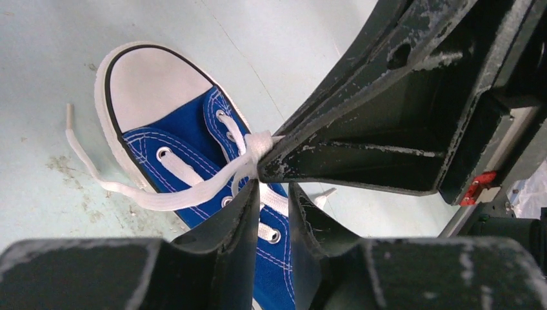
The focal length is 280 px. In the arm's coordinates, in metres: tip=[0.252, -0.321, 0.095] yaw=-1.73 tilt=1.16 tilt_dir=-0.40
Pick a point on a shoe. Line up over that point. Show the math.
Shoe: at (175, 127)
Where the gripper would land: (270, 188)
Error right in the picture ≈ -0.044 m
Error up in the picture ≈ 0.041 m
Picture right, in the arm's axes = (cos(yaw), sin(yaw)) = (cos(-1.73), sin(-1.73)) = (-0.159, -0.987)
Picture up, in the arm's axes = (-sin(yaw), cos(yaw)) = (0.987, -0.159)
Move = error right × picture right + error up × picture up = -0.044 × (-0.159, -0.987) + 0.041 × (0.987, -0.159) = (0.047, 0.037) m
Target = tip + move = (0.252, -0.321) + (0.047, 0.037) = (0.299, -0.284) m
Length of the move = √(0.047² + 0.037²) = 0.060 m
Lined up to begin with (within 0.02 m)? 0.060 ≥ 0.02, so no
